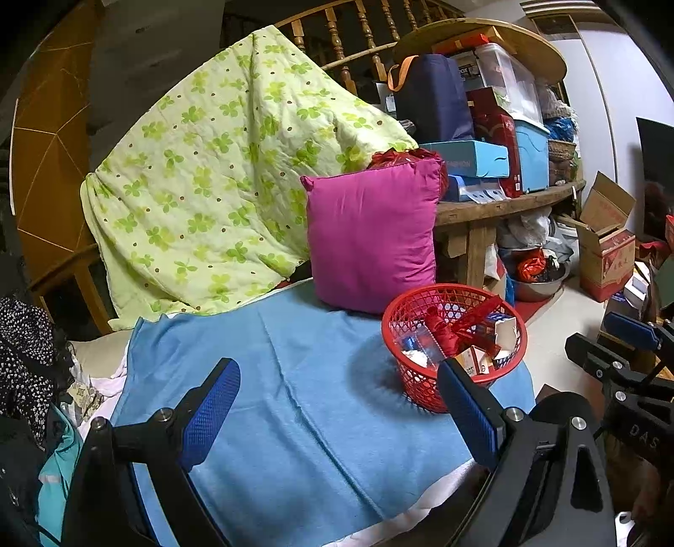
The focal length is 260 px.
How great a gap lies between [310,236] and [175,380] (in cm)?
53.6

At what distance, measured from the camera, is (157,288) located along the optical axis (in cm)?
93.9

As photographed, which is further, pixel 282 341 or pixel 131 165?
pixel 131 165

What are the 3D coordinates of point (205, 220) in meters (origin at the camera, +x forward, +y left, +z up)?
(1.018, 0.585, 0.308)

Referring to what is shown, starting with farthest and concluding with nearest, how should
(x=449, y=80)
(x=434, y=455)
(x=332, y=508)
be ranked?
(x=449, y=80), (x=434, y=455), (x=332, y=508)

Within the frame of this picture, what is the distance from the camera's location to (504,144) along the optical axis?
64.2 centimetres

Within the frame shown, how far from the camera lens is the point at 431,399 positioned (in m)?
0.352

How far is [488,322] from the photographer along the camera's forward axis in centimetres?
36.5

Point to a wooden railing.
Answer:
[358,46]

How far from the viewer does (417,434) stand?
34.6 centimetres

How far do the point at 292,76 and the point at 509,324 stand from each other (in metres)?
1.199

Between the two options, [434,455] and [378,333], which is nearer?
[434,455]

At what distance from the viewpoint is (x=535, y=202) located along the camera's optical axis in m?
0.775

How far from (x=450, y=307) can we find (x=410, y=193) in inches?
9.51

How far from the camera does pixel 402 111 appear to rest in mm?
745

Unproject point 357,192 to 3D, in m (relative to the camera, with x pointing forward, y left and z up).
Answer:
(0.560, -0.046, 0.220)

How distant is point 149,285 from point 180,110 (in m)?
0.842

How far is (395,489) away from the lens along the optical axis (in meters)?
0.279
